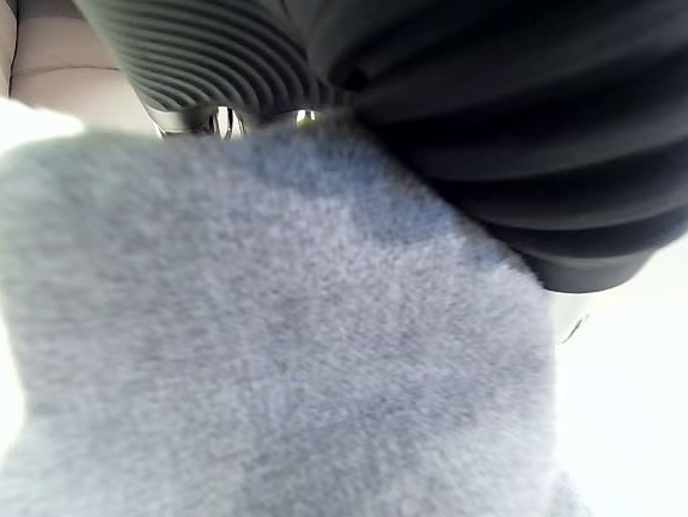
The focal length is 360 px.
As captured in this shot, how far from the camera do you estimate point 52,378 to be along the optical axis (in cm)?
6.1

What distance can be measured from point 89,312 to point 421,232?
0.060 metres

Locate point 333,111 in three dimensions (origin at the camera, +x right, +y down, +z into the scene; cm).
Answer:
(-0.2, -2.5, 6.5)

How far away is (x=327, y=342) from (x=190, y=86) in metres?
0.070

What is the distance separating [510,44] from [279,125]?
37mm

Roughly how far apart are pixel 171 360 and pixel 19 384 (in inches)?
0.90

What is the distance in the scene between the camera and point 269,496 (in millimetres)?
72

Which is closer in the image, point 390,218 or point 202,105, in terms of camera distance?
point 390,218

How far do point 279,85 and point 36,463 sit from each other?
0.084 metres

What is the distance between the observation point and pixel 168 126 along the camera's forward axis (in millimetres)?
101

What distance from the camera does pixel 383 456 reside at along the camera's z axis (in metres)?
0.073

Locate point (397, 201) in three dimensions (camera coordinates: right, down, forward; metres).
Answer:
(0.010, -0.010, 0.066)

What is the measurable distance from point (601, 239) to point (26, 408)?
0.334ft

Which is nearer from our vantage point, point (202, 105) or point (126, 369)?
point (126, 369)

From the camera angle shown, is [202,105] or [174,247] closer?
[174,247]

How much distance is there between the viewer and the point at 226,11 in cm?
6.6

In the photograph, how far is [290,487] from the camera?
7.2 centimetres

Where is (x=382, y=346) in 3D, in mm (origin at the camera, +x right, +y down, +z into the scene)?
(8, 18, 73)

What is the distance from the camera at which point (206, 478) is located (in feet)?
0.230

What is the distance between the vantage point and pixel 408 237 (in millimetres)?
67

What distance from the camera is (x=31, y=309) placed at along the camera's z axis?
0.061 metres
